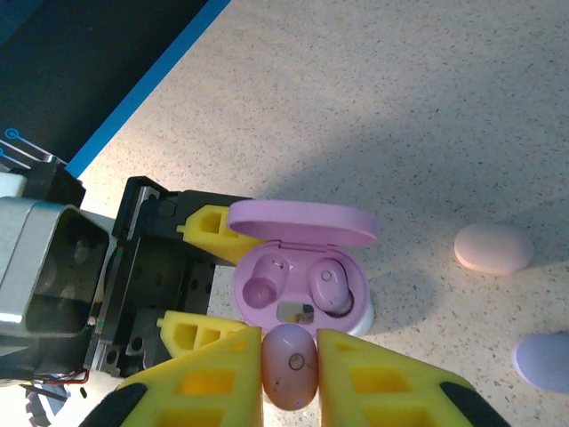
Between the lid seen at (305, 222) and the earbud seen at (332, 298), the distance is 0.040 meters.
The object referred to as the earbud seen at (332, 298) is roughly 0.024 meters long.
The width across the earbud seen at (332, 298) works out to 0.015 meters.
